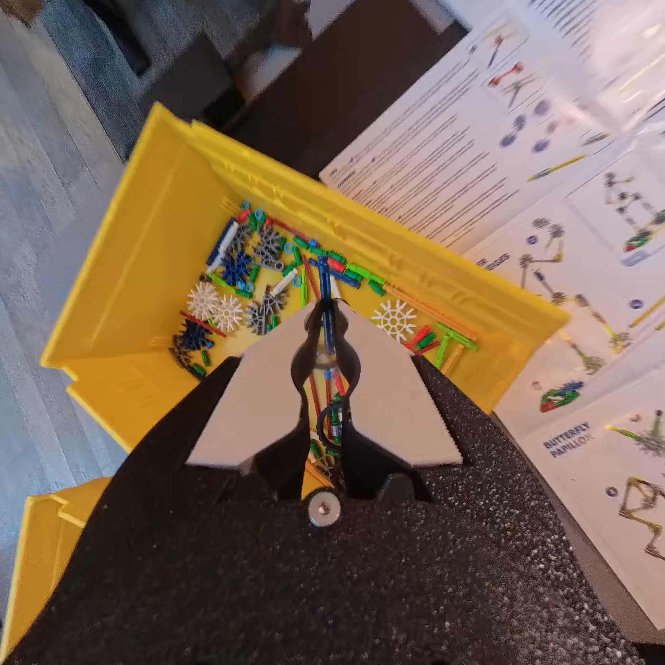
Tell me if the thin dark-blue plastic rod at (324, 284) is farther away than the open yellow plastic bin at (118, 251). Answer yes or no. No.
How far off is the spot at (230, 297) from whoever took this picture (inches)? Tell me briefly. From where the picture was taken, the spot at (230, 297) is about 11.0 in away.
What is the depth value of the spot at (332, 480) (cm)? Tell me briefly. From the viewpoint of this photo, the spot at (332, 480) is 25.0 cm away.
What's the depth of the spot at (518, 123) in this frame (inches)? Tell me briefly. Relative to the camera, the spot at (518, 123) sits at a depth of 8.6 in.
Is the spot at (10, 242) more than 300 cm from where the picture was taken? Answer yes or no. No.
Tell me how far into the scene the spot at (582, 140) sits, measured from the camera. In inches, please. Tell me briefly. The camera is separated from the spot at (582, 140) by 8.2 in.
